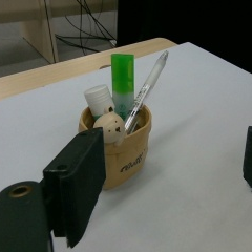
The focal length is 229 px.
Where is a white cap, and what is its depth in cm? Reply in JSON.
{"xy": [99, 100], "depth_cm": 23.0}
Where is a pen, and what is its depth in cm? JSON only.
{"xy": [148, 86], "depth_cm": 26.0}
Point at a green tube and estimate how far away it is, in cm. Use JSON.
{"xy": [122, 85], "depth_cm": 24.6}
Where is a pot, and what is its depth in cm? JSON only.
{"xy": [121, 150], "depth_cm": 22.6}
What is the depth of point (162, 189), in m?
0.273
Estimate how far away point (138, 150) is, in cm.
24.7
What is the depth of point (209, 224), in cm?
25.0
